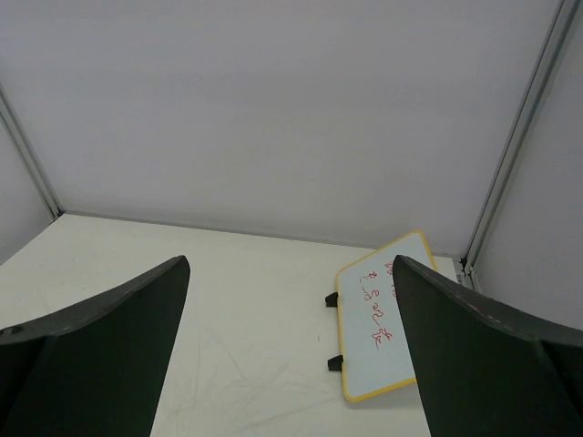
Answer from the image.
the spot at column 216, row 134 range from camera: 824 millimeters
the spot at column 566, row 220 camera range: 540 millimeters
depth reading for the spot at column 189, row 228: 981 millimeters
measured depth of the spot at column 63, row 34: 755 millimeters
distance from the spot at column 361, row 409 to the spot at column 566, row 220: 440 millimeters
